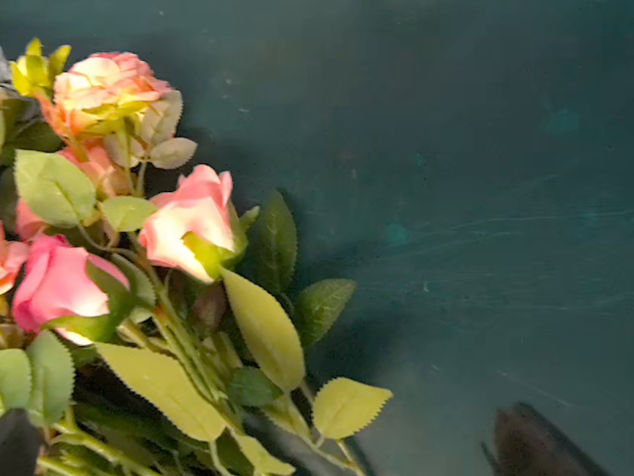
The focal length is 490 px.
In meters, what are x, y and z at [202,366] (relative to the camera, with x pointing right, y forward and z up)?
(-0.066, 0.279, -0.066)

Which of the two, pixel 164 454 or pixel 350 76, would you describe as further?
pixel 350 76

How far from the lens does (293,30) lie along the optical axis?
33.2cm

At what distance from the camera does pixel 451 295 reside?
30.2 centimetres

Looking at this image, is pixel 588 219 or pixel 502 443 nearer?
pixel 502 443

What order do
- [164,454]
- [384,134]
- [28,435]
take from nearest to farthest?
[28,435]
[164,454]
[384,134]

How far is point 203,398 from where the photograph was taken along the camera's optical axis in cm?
23.9

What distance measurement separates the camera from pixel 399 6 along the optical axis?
0.33 m

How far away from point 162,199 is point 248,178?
0.217ft

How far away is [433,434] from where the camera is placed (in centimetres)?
29.3

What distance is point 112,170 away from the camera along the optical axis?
11.09 inches

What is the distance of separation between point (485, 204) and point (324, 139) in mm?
105

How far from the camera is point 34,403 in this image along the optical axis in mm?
232

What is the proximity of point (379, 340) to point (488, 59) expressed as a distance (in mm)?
182

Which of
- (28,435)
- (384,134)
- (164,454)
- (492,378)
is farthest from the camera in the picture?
(384,134)

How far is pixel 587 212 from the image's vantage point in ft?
1.00

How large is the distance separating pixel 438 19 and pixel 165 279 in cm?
24.0

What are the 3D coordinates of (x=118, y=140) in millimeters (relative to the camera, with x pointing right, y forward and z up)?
(-124, 285, 57)

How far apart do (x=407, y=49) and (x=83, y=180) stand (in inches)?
8.80

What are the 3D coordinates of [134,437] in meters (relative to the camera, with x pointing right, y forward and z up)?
(-0.099, 0.265, -0.098)

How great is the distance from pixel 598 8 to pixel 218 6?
255 millimetres

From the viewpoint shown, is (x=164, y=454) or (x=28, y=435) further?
(x=164, y=454)

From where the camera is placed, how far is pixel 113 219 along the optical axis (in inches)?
10.33
